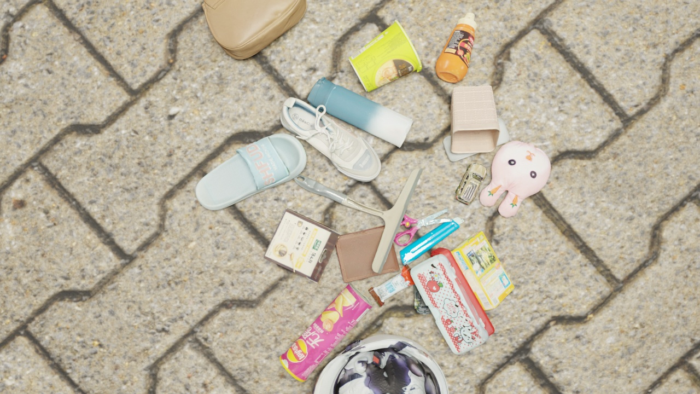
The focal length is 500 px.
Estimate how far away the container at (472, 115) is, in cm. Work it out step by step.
Opposite edges: (474, 86), (474, 153)
Physical span across the line of sight ≈ 13.5 cm
Apparent span = 153 - 86 = 67 px
Depth = focal length * physical span / apparent span = 500 * 13.5 / 67 = 100.7 cm
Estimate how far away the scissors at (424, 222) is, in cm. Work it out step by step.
Opposite edges: (394, 240), (448, 209)
Physical span across the line of sight ≈ 13.0 cm
Apparent span = sqrt((448 - 394)^2 + (240 - 209)^2) = 62 px
Depth = focal length * physical span / apparent span = 500 * 13.0 / 62 = 104.8 cm
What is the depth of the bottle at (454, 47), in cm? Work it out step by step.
Opposite edges: (467, 12), (449, 82)
Physical span across the line of sight ≈ 15.0 cm
Apparent span = sqrt((467 - 449)^2 + (82 - 12)^2) = 72 px
Depth = focal length * physical span / apparent span = 500 * 15.0 / 72 = 104.2 cm
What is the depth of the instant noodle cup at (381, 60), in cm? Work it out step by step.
Opposite edges: (356, 75), (412, 43)
Physical span across the line of sight ≈ 13.0 cm
Apparent span = sqrt((412 - 356)^2 + (75 - 43)^2) = 64 px
Depth = focal length * physical span / apparent span = 500 * 13.0 / 64 = 101.6 cm
